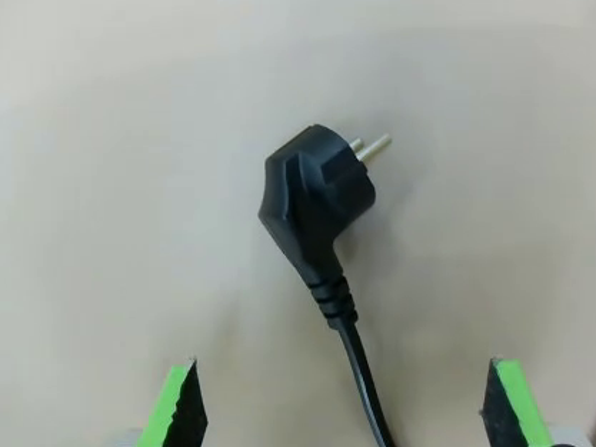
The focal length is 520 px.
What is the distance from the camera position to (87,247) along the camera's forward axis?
20.7 centimetres

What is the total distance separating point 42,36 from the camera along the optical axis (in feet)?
0.672

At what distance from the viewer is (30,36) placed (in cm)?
20.5

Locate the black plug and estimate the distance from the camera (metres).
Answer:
(315,197), 0.170 metres

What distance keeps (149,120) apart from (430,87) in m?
0.114

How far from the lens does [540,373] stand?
7.78 inches

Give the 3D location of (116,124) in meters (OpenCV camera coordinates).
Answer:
(-0.076, -0.041, 0.204)

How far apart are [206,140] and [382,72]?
7.5cm

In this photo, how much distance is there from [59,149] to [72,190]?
19 mm

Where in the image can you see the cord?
[368,409]

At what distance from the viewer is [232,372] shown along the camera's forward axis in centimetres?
20.5

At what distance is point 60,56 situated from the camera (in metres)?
0.205

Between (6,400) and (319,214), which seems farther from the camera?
(6,400)

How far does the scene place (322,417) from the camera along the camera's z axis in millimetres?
204

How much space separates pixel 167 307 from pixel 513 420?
0.476 ft

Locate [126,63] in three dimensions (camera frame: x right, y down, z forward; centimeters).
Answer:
(-7.3, -6.7, 20.3)

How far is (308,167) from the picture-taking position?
0.166 metres

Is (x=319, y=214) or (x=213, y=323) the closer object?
(x=319, y=214)
